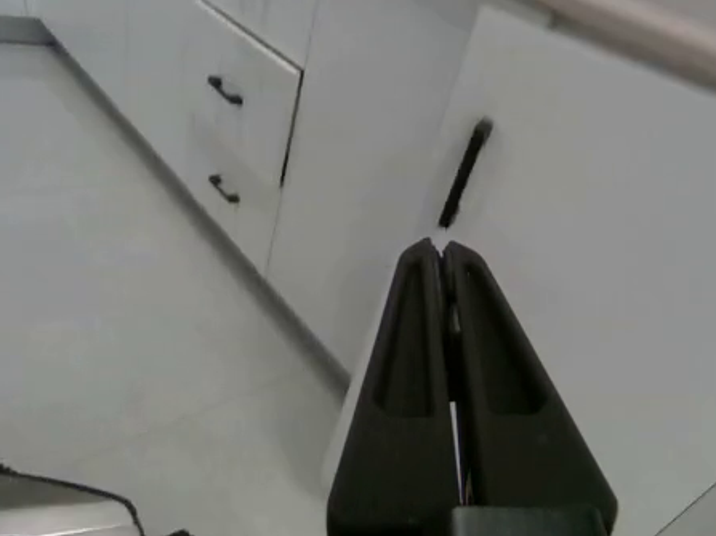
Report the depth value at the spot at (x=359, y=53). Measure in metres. 0.765
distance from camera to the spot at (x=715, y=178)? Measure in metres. 0.434
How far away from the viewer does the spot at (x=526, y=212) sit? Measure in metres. 0.588
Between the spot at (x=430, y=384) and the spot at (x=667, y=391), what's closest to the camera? spot at (x=430, y=384)
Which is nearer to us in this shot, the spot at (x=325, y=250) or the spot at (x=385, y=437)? spot at (x=385, y=437)
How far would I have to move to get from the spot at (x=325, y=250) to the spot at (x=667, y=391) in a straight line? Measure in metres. 0.586
